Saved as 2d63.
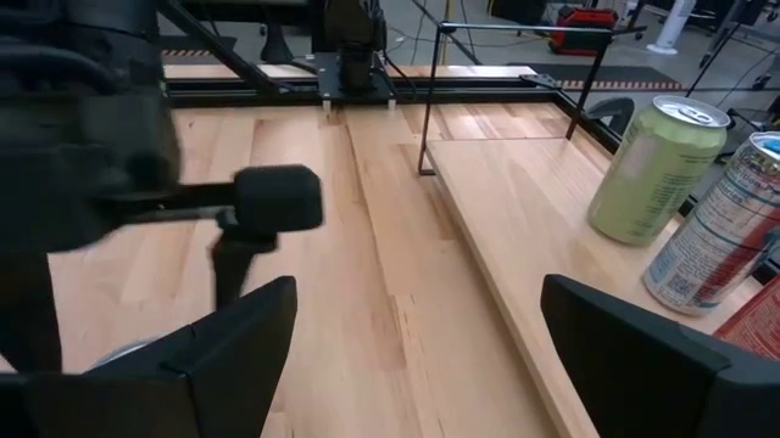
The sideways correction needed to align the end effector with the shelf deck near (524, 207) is 12.8 cm right.
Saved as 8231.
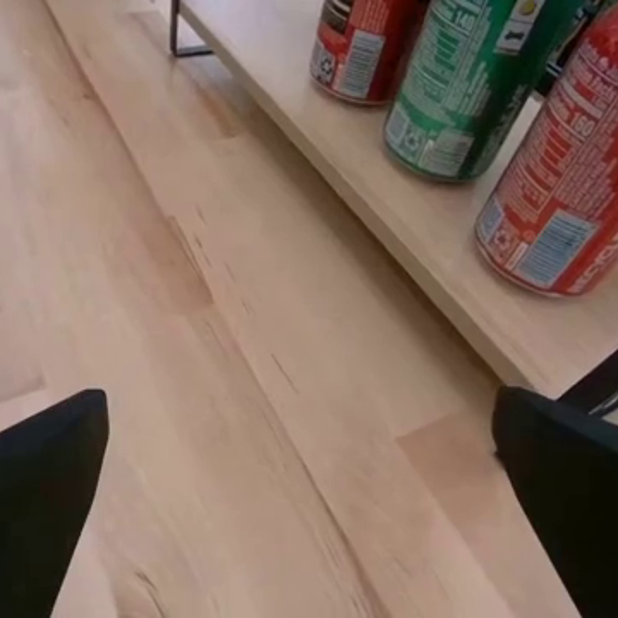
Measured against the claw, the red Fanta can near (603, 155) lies right.
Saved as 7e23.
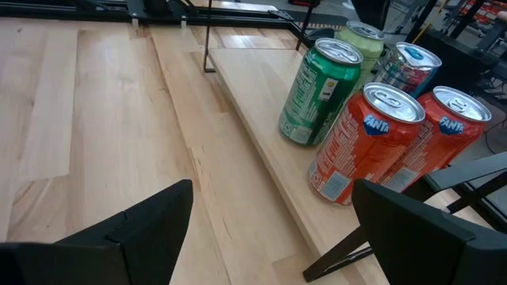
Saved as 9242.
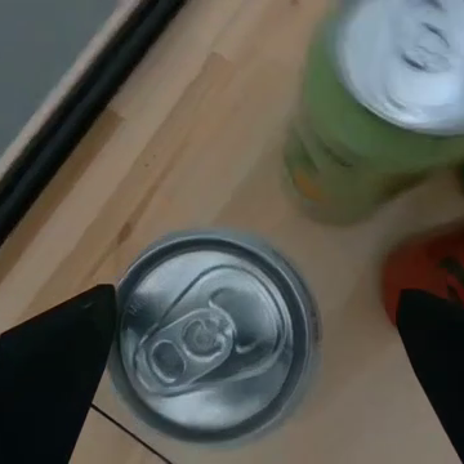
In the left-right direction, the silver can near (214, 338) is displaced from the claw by 1.2 cm left.
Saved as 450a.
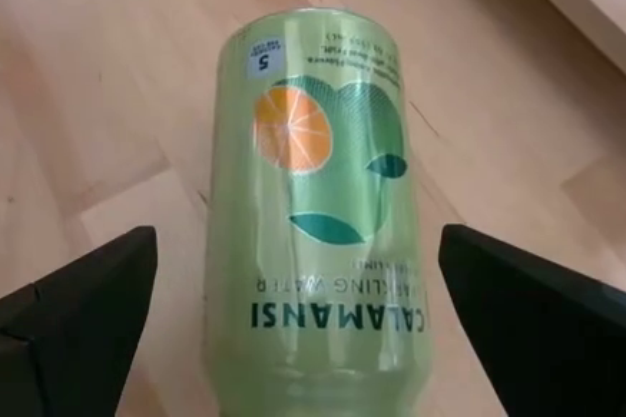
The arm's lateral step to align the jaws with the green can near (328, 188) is 0.6 cm right.
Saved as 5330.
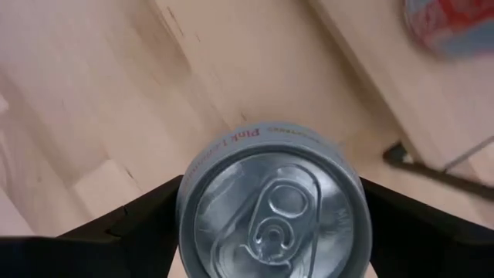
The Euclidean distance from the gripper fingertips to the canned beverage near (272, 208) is 3.0 cm.
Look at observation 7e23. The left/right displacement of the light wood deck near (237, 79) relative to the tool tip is 3.6 cm left.
